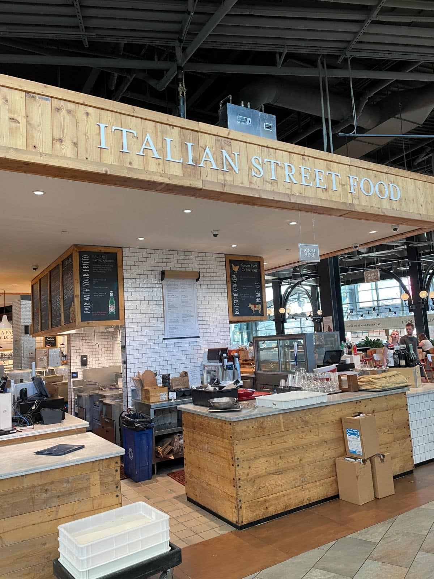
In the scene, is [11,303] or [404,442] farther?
[11,303]

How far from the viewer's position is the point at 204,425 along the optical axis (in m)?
4.21

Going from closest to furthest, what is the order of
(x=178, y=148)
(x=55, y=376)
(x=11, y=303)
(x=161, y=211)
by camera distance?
(x=178, y=148)
(x=161, y=211)
(x=55, y=376)
(x=11, y=303)

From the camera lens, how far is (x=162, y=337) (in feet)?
21.7

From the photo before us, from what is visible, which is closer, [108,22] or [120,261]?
[108,22]

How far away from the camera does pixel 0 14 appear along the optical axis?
3.91 meters

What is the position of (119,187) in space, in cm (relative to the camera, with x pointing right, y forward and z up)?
(-88, 398, 91)

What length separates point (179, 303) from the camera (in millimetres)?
6820

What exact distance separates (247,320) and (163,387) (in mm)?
2201

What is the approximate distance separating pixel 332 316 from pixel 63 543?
12426 mm

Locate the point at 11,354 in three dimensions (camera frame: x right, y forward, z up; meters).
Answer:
(-6.73, 14.52, -2.12)

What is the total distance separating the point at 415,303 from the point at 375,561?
15.7 m

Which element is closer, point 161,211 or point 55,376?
point 161,211

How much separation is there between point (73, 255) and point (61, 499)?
385cm

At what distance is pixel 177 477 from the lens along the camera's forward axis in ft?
17.7

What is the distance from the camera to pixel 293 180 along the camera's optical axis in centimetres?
467

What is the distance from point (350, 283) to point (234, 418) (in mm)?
25098

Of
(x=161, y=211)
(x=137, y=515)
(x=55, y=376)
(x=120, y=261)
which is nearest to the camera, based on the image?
(x=137, y=515)

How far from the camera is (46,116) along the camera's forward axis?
337cm

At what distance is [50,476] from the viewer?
283 cm

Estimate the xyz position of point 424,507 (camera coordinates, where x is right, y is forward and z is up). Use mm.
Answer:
(1807, 3859, -1902)

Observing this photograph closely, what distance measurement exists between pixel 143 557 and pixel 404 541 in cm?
201

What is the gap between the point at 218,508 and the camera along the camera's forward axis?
3.97 metres
